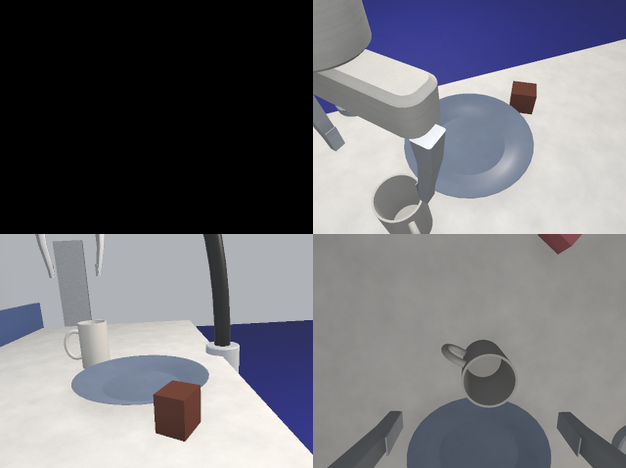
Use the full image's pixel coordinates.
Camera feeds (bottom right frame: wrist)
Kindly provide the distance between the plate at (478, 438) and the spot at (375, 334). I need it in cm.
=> 26.4 centimetres
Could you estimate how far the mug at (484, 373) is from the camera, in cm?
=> 35.0 centimetres
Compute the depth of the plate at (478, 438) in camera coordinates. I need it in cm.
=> 37.7 centimetres
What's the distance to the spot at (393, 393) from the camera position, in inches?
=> 14.2 inches
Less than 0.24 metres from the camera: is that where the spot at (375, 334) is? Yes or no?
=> no
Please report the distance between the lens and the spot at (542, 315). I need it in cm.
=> 33.5 centimetres
